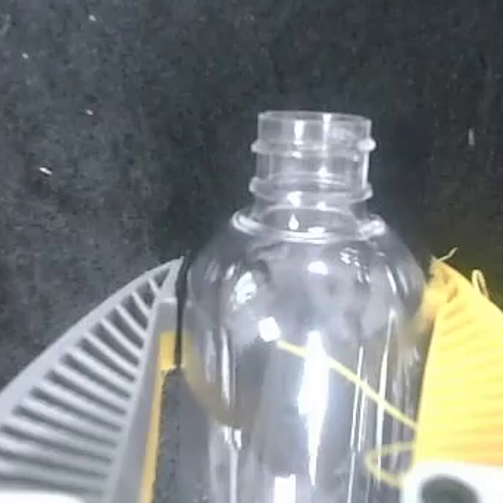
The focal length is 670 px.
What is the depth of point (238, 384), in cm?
10.9
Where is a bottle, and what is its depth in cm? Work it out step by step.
Position in the image: (303, 300)
Edge pixels: (181, 329), (416, 334)
Span in pixels = sqrt((416 - 181)**2 + (334 - 329)**2) = 235 px
Actual span ~ 4.0 cm
Distance = focal length * actual span / span in pixels = 670 * 4.0 / 235 = 11.4 cm
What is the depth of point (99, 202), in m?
0.132
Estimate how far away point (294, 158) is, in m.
0.116
